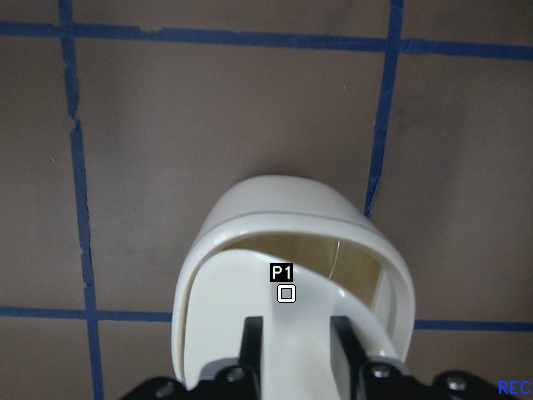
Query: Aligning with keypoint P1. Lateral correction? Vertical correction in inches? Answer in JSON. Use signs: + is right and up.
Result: {"right_in": -0.2, "up_in": 0.6}
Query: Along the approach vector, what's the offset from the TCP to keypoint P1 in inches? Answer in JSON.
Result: {"answer_in": 0.5}
